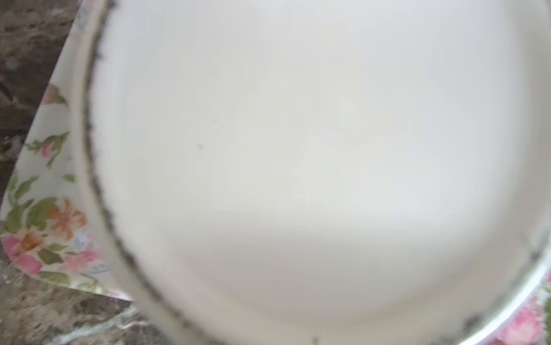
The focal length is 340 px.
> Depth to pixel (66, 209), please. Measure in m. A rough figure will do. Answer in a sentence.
Its depth is about 0.16 meters.
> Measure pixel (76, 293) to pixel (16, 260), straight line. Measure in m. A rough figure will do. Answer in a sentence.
That's roughly 0.03 meters.
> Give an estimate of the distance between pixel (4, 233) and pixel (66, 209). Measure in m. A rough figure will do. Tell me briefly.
Best guess: 0.02 meters.
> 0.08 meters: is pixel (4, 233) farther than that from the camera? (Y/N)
Y
